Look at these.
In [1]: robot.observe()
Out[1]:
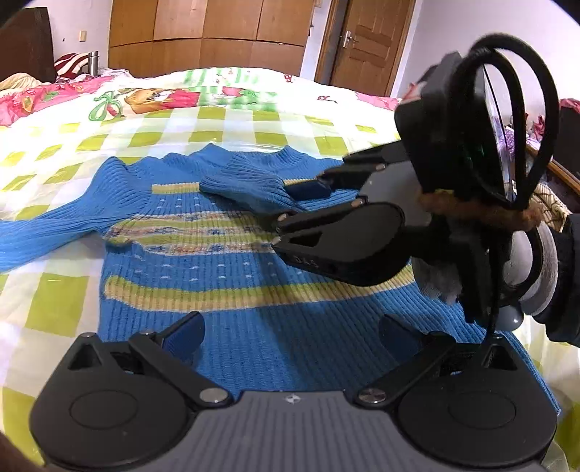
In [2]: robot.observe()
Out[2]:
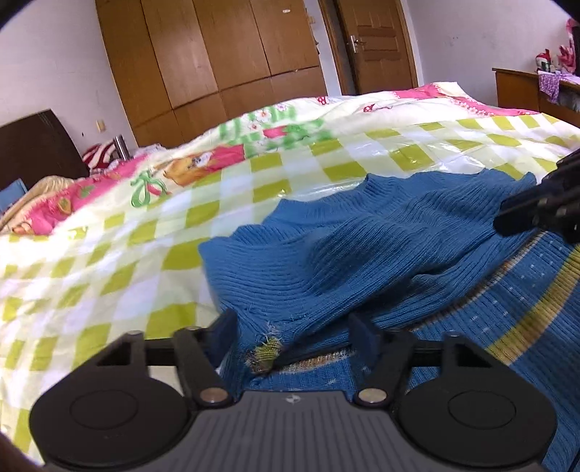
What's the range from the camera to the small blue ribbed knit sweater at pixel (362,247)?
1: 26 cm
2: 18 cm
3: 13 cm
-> 2
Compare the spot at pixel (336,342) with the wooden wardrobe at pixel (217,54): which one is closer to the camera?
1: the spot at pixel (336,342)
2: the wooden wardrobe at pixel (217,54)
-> 1
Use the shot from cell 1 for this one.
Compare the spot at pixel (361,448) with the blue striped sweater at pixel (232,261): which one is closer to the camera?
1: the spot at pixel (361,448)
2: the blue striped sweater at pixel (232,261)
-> 1
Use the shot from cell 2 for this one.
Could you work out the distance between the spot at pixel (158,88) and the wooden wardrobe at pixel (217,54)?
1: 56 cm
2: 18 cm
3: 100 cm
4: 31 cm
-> 1
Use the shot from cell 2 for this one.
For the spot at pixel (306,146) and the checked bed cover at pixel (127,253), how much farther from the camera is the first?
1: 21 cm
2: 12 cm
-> 2
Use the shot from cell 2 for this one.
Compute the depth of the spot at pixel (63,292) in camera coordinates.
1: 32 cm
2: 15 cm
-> 1
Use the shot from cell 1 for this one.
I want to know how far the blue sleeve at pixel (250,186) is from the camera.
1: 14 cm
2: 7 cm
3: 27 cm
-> 3
